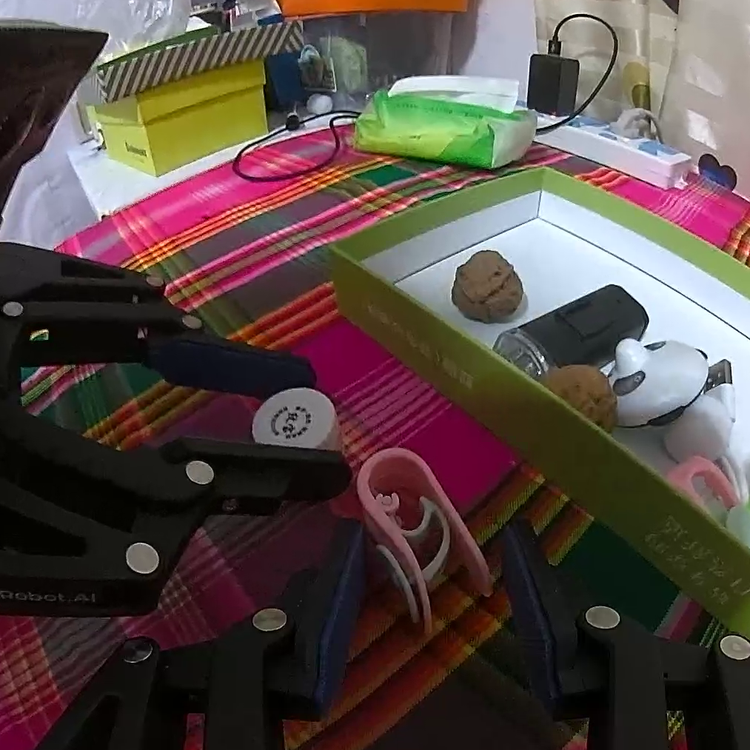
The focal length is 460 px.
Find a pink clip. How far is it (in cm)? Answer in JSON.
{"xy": [394, 477], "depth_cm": 12.7}
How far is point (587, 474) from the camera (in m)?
0.126
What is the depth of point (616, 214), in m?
0.213
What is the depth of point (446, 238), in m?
0.212
